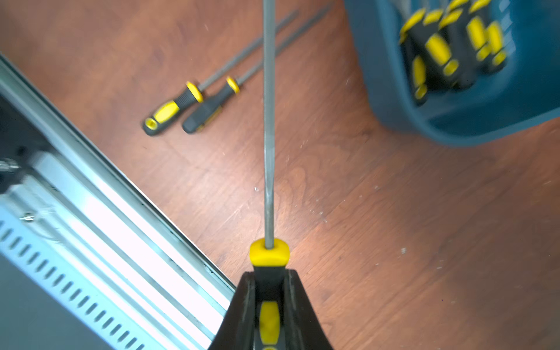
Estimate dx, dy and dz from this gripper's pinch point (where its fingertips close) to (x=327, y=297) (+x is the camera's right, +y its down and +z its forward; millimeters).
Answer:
(61, 81, 128)

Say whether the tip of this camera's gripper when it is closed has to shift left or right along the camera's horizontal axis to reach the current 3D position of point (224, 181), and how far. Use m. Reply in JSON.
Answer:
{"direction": "left", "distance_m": 0.051}

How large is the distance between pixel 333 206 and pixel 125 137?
0.708 feet

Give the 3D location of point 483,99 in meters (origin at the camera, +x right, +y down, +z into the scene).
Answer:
(0.203, -0.067, 0.190)

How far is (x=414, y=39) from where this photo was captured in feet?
0.56

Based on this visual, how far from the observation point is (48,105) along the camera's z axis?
18.1 centimetres

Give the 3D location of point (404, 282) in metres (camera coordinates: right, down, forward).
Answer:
(0.152, 0.117, 0.226)

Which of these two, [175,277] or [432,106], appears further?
[175,277]

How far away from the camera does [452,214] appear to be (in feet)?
0.71

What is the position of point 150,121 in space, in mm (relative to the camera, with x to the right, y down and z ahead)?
(-112, -43, 177)

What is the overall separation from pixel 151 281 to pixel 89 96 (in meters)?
0.18

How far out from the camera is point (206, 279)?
0.21 meters

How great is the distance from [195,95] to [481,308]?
39.2cm

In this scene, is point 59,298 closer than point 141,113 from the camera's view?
No

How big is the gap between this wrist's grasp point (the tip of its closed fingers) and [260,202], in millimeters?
111

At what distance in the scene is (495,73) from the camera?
184mm

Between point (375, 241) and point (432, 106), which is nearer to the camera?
point (432, 106)

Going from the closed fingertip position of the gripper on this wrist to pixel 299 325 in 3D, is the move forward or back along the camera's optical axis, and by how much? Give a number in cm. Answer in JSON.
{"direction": "back", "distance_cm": 3.7}

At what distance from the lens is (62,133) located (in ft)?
0.60

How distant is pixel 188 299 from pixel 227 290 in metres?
0.04

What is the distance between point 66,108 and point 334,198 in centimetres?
26.9

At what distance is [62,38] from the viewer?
0.17 metres

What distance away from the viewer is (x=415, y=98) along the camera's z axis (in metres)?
0.18

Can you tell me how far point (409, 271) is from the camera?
8.82 inches

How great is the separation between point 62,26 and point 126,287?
0.24 metres
